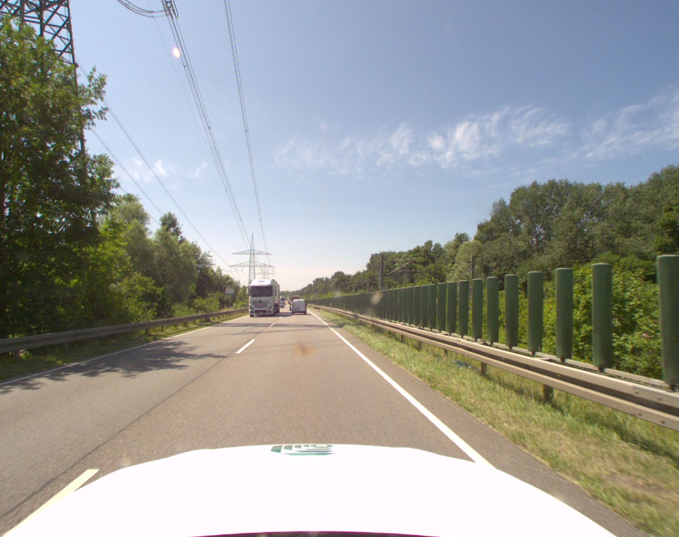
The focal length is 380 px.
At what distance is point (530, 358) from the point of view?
5392 millimetres

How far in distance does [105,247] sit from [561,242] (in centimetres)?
6021

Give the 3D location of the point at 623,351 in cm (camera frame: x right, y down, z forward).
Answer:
(628, 189, 923)

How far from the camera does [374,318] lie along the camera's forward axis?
17.2 metres

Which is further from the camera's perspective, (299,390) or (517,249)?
(517,249)

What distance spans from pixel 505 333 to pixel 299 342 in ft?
28.2

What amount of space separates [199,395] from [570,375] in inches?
203

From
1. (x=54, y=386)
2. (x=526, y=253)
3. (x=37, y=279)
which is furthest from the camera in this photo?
(x=526, y=253)

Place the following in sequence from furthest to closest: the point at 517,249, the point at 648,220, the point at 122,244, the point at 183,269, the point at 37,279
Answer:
the point at 517,249 > the point at 648,220 > the point at 183,269 > the point at 122,244 > the point at 37,279

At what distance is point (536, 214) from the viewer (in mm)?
65117

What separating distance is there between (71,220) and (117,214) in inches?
180

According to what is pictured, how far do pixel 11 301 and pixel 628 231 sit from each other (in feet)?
243

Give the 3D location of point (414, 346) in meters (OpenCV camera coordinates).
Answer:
(2.16, 2.33, 11.51)

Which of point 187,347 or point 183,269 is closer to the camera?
point 187,347

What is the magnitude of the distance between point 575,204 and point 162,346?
60382 millimetres

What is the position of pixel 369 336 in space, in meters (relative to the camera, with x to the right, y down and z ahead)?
(1.06, 2.63, 14.67)

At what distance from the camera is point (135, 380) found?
22.8 feet

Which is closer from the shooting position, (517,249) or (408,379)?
(408,379)

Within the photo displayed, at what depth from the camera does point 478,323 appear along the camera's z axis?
8.04m

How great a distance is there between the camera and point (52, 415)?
4.68 metres

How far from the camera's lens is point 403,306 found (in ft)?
43.9

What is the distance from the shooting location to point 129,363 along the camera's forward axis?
9059 mm

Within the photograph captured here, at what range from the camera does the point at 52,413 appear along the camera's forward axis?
15.5 feet
